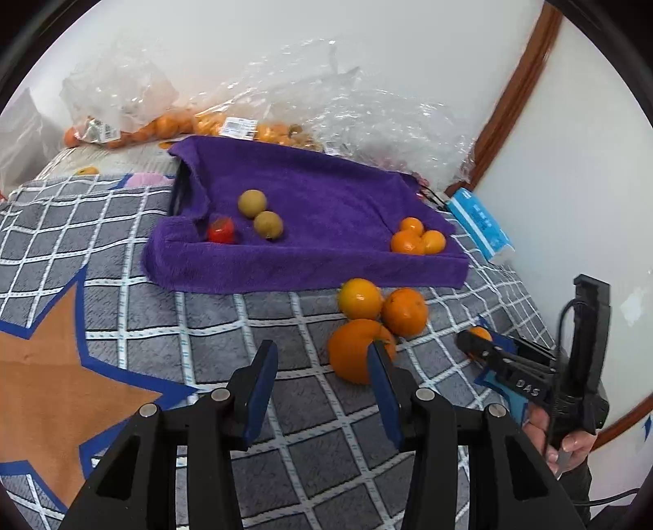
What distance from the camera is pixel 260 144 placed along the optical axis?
29.2 centimetres

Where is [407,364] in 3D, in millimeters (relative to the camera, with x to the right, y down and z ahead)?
(65, 78, 181)

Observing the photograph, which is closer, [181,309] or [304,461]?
[304,461]

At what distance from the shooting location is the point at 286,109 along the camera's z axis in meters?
0.36

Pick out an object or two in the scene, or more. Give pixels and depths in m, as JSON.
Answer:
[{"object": "purple towel tray", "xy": [327, 204], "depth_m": 0.300}, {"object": "red tomato", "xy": [221, 230], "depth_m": 0.173}]

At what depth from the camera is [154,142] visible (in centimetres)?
27.5

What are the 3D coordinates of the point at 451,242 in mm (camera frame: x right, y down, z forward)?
(168, -32, 308)

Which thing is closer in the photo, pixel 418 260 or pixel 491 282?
pixel 418 260

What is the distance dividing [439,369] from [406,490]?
108mm

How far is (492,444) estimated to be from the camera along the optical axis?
0.05m

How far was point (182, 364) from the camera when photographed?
11.6cm

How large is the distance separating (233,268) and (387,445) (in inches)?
5.92

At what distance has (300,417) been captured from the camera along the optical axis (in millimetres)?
121

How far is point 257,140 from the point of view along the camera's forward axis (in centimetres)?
34.5

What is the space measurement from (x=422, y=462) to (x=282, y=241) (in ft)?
0.65

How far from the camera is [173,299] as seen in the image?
143 mm

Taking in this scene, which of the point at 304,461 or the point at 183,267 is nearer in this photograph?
the point at 304,461

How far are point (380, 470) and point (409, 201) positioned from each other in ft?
1.17
